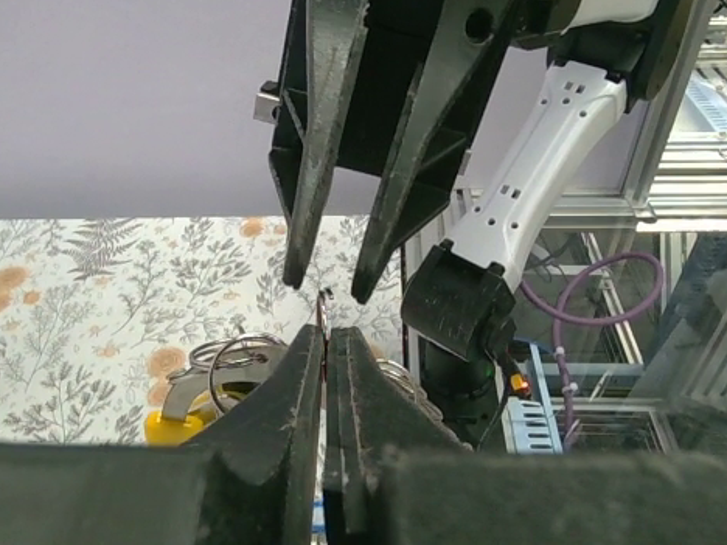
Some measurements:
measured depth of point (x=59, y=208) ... 85.2 centimetres
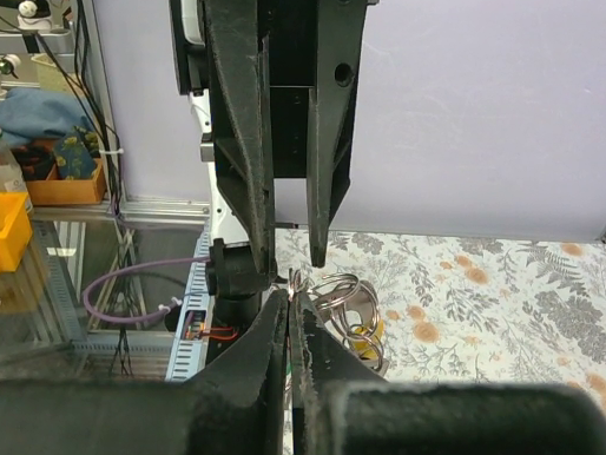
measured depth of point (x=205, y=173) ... 87.5 centimetres
